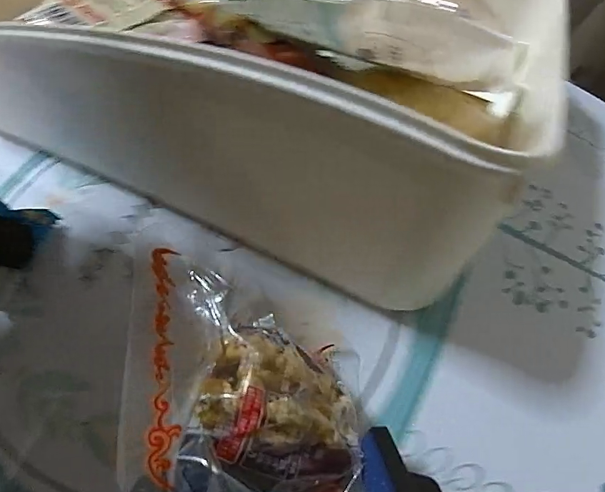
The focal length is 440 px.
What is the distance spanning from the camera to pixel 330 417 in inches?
4.40

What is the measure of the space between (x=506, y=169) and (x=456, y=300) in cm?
8.6

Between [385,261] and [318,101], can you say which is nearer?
[318,101]

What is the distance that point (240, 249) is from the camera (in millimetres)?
181

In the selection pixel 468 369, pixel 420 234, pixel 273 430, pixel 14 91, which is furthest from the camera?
pixel 14 91

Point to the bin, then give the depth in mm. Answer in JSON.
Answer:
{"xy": [284, 174], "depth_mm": 140}

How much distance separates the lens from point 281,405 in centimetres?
10.9

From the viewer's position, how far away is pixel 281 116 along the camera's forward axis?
0.119 metres

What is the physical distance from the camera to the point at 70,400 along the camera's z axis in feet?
0.450

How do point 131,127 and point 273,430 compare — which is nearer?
point 273,430

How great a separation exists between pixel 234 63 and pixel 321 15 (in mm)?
62

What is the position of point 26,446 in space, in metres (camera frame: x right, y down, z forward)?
(-0.102, 0.069, 0.124)

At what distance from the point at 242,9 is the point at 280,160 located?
8.3 centimetres

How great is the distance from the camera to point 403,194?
11.9 centimetres

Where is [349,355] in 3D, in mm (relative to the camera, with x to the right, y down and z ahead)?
(17, 40, 155)

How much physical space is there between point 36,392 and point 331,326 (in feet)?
0.387

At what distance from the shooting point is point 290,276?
174 mm

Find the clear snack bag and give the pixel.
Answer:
(270, 410)

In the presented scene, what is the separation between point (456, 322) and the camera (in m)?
0.165
